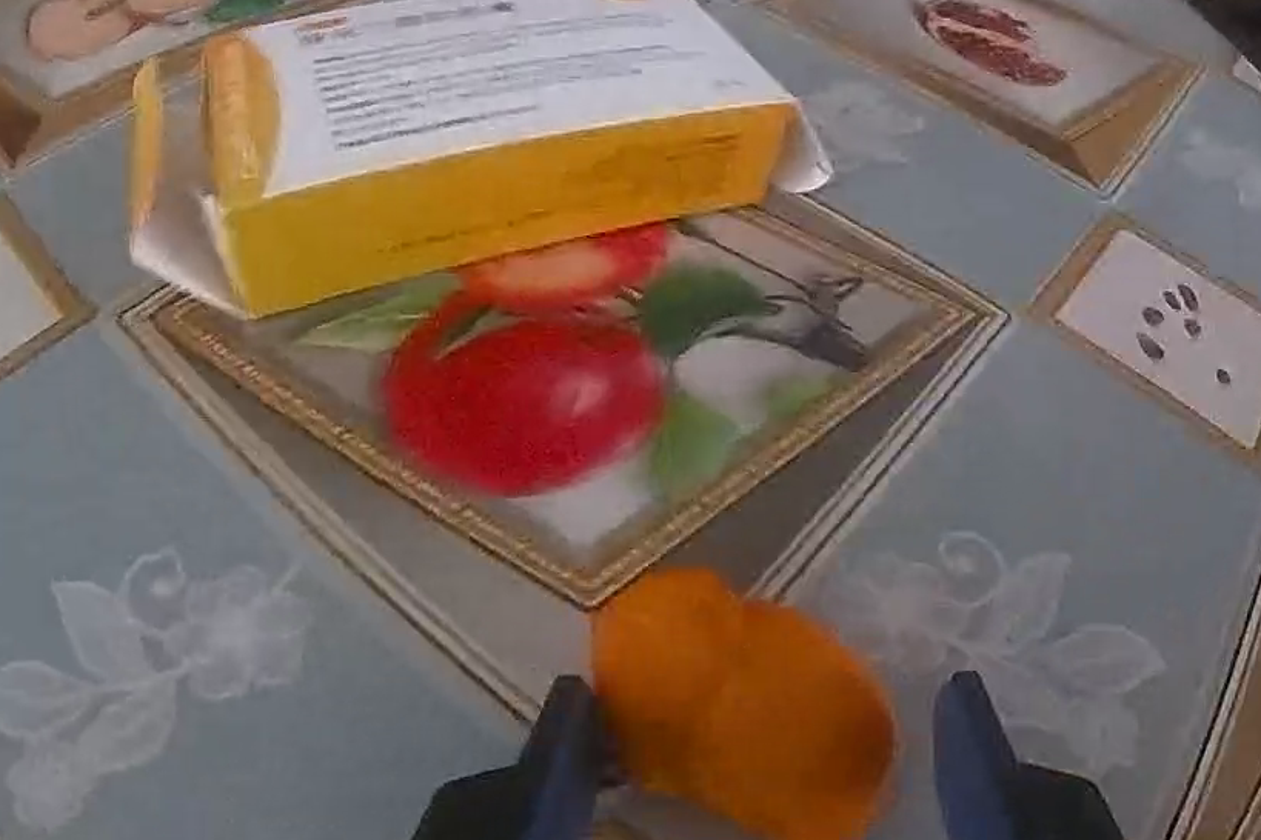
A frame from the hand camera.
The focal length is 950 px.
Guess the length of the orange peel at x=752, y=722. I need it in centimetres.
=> 4.3 cm.
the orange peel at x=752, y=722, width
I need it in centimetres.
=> 2.9 cm.
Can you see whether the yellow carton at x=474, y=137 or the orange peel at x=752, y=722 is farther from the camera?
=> The yellow carton.
